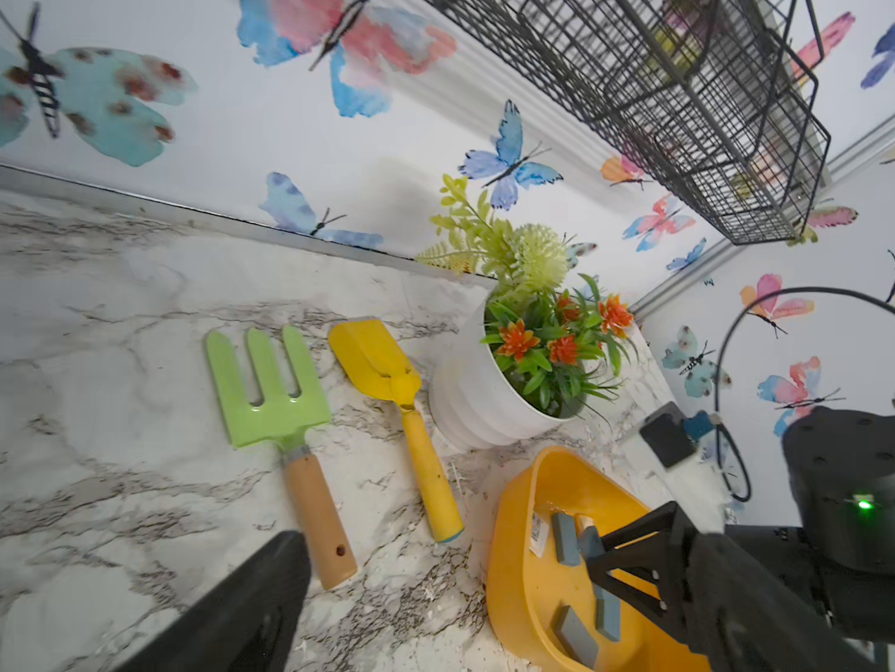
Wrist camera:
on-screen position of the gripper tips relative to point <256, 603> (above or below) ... above
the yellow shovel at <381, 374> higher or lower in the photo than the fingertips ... higher
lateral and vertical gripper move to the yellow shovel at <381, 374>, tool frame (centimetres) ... 10 to the left, then 11 down
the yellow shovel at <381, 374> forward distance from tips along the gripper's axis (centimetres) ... 23
